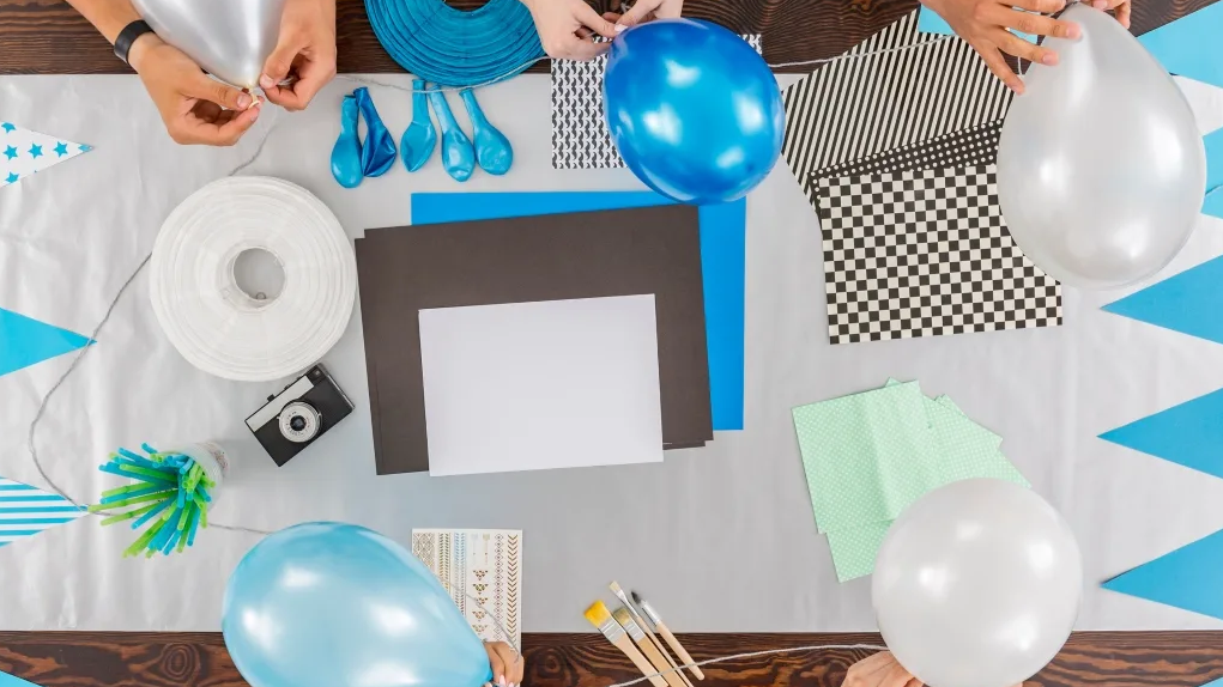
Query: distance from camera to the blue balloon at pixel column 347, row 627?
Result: The depth of the blue balloon at pixel column 347, row 627 is 109.0 cm.
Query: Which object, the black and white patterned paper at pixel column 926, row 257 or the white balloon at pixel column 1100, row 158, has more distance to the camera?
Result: In this photo, of the black and white patterned paper at pixel column 926, row 257 and the white balloon at pixel column 1100, row 158, the more distant one is the black and white patterned paper.
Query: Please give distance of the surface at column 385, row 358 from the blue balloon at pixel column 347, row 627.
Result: The actual distance between the surface at column 385, row 358 and the blue balloon at pixel column 347, row 627 is close to 39.6 cm.
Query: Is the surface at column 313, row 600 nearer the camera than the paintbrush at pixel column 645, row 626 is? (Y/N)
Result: Y
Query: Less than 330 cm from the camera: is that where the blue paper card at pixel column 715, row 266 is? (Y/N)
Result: Y
